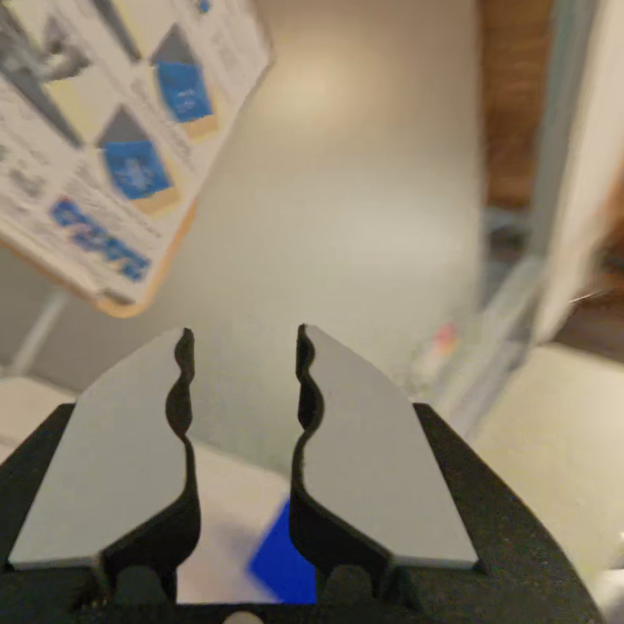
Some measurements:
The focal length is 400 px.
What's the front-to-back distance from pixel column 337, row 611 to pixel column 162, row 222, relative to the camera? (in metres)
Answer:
0.465 m
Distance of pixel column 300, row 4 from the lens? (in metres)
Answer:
0.666 m
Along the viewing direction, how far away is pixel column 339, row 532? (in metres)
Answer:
0.064 m
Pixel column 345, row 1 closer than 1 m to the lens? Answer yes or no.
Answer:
yes
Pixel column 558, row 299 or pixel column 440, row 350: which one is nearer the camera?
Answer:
pixel column 440, row 350
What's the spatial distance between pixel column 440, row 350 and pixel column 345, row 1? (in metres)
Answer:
1.416 m
